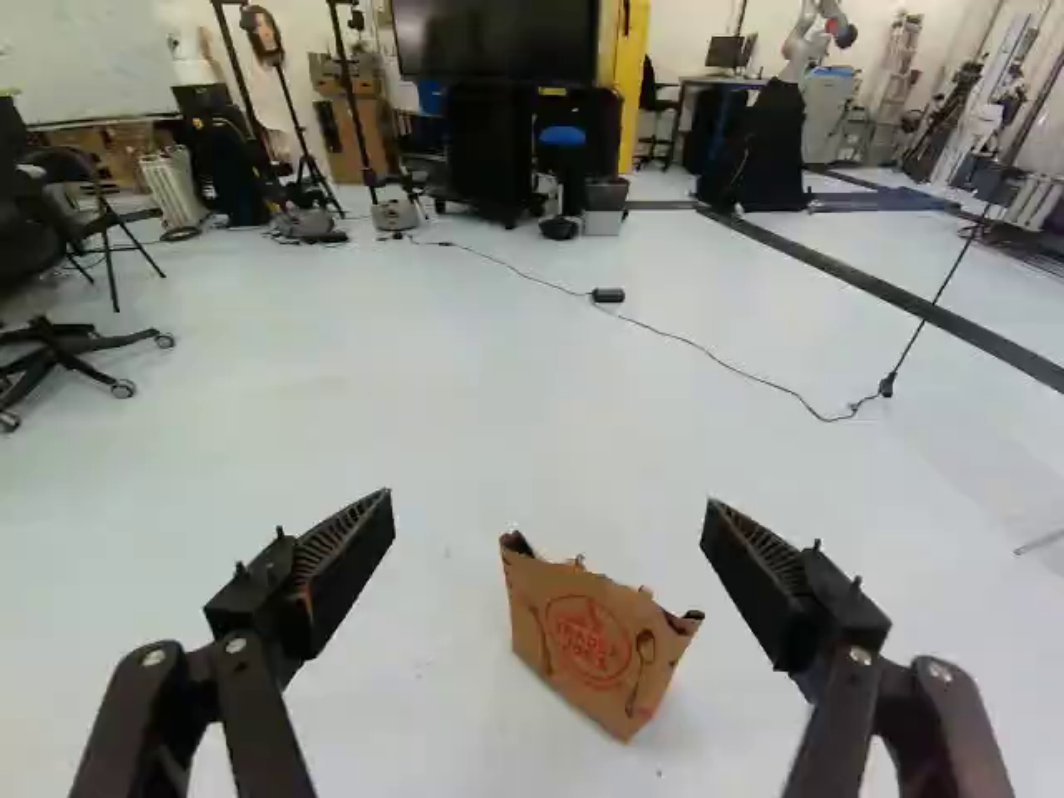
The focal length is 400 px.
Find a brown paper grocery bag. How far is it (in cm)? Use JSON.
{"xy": [587, 650], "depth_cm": 75.8}
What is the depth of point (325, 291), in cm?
224.5
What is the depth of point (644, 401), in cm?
156.7
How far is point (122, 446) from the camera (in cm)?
130.2
